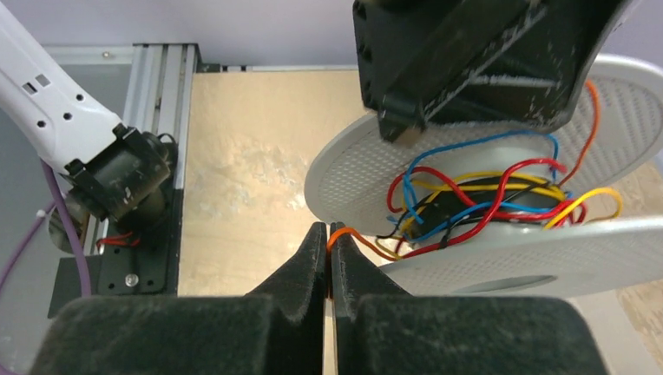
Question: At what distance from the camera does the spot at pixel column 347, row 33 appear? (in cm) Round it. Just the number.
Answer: 62

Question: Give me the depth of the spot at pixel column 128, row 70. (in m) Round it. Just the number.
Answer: 0.58

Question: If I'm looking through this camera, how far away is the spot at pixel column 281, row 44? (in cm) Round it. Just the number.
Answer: 62

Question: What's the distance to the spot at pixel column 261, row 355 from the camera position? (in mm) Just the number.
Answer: 32

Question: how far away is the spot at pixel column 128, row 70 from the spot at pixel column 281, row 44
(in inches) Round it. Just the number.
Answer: 9

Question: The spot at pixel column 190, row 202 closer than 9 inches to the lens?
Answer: No.

